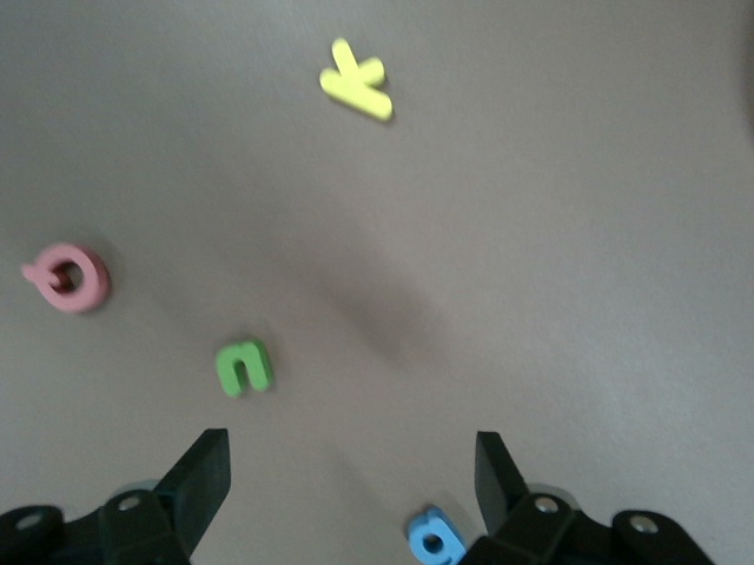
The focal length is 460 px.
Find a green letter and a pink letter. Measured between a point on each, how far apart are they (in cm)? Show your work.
Green letter: pixel (243, 366), depth ~ 22.5 cm
Pink letter: pixel (70, 277), depth ~ 22.6 cm
Offset in the image plane ~ 9.8 cm
Depth offset = 22.6 - 22.5 = 0.1 cm
Distance = sqrt(offset in the image plane**2 + depth offset**2) = sqrt(9.8**2 + 0.1**2) = 9.8 cm
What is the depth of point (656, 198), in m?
0.203
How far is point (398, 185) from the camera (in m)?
0.210
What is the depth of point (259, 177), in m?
0.214
